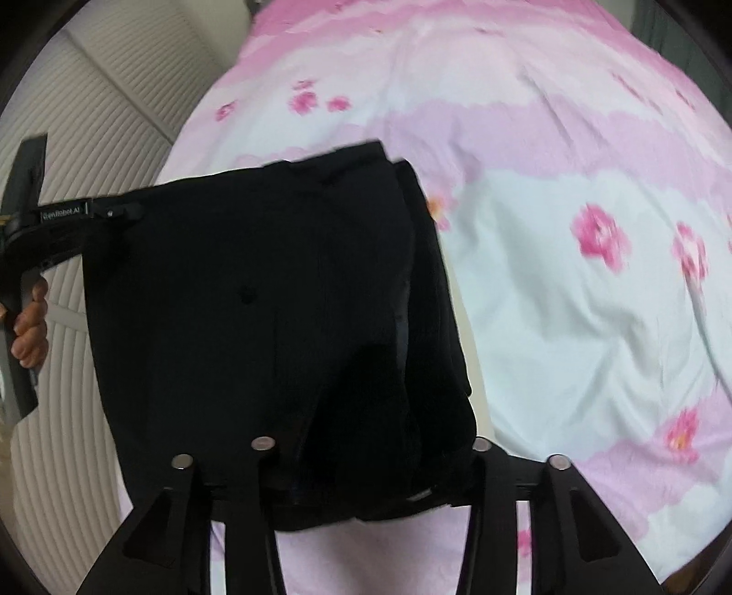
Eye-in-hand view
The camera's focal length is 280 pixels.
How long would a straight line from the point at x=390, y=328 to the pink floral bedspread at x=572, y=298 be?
0.168 meters.

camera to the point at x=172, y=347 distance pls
0.155 meters.

